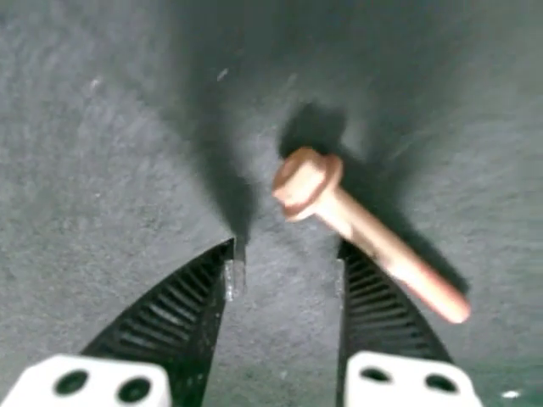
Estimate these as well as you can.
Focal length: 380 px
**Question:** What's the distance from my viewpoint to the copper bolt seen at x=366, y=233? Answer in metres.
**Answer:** 0.119

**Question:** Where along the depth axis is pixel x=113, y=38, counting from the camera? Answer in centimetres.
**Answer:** 10.2

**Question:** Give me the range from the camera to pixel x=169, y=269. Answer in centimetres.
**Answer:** 14.5

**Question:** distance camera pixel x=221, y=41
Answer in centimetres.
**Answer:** 10.1

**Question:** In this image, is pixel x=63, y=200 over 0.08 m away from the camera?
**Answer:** yes

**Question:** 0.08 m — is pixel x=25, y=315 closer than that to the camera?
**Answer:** no

